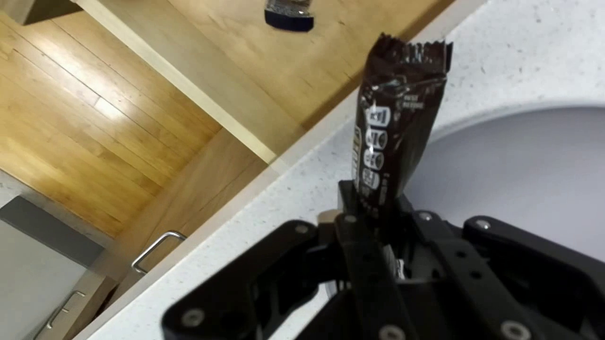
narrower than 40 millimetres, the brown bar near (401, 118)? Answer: Yes
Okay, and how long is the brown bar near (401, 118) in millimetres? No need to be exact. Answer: About 66 millimetres
